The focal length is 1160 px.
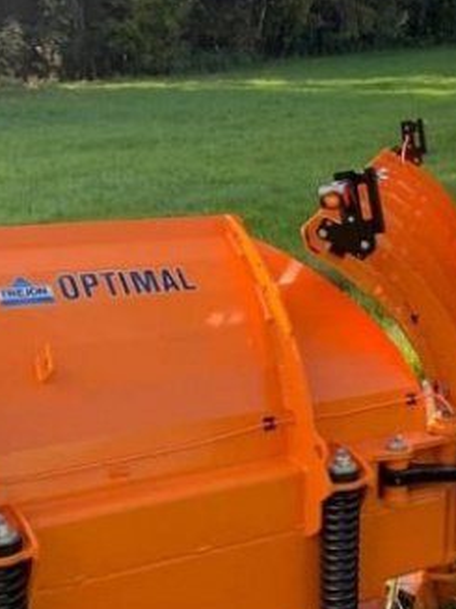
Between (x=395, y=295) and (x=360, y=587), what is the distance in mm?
813

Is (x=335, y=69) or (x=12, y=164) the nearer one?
(x=12, y=164)

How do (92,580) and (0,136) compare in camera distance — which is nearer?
(92,580)

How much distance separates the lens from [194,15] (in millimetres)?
36689

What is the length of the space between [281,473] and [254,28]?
36.9 meters

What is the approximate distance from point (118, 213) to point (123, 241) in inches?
276

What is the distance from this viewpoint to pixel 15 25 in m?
31.0

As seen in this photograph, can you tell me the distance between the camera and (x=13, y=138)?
1678 cm

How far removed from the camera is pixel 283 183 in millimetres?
11296

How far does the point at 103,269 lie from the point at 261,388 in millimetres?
512

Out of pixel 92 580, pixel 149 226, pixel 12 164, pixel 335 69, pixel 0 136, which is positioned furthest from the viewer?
pixel 335 69

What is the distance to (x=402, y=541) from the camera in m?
3.12

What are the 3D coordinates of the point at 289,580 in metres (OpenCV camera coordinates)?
(0.16, 0.70, 2.95)

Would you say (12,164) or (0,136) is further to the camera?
(0,136)

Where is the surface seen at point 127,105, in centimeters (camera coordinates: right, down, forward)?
(-182, -367, 2209)

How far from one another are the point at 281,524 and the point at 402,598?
62cm

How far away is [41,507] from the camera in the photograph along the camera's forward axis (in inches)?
106

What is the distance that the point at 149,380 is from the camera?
2950mm

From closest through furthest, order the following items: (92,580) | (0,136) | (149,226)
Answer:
(92,580) < (149,226) < (0,136)

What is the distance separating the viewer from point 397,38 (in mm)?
43045

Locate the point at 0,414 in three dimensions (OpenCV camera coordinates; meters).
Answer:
(-0.52, 0.26, 2.77)

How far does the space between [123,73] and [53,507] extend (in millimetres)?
30564

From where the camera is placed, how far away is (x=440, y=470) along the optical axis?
10.0 feet
